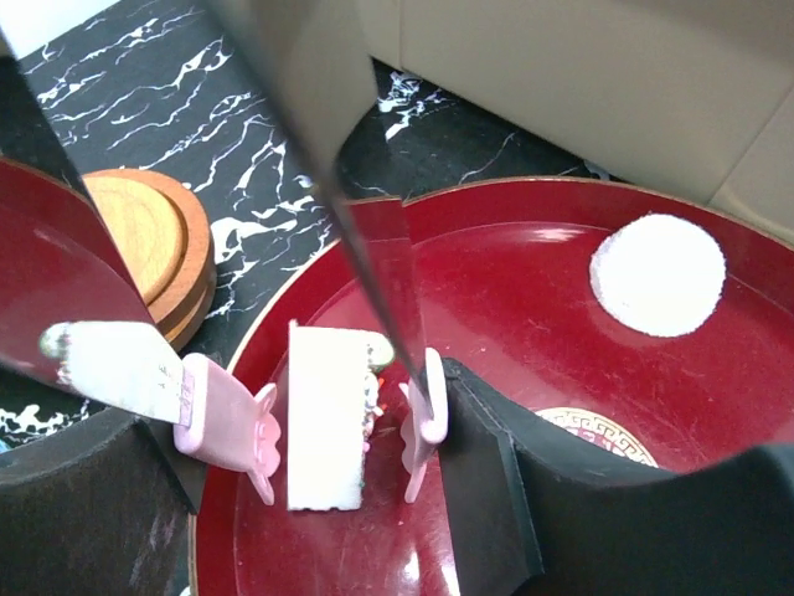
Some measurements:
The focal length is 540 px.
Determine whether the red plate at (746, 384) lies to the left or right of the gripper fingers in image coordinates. right
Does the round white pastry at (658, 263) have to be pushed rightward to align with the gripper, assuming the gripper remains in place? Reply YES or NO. NO
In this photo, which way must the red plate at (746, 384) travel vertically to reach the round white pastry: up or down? up
